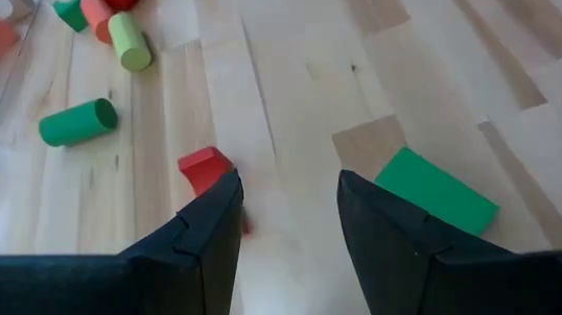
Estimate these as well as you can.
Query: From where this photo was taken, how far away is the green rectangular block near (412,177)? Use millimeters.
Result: 202 millimeters
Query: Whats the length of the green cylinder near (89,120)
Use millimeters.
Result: 67 millimeters
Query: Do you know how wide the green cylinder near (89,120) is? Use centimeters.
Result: 3.0 centimeters
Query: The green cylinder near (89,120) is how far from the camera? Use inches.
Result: 11.5 inches
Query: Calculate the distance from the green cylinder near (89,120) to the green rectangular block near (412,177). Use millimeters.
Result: 258 millimeters
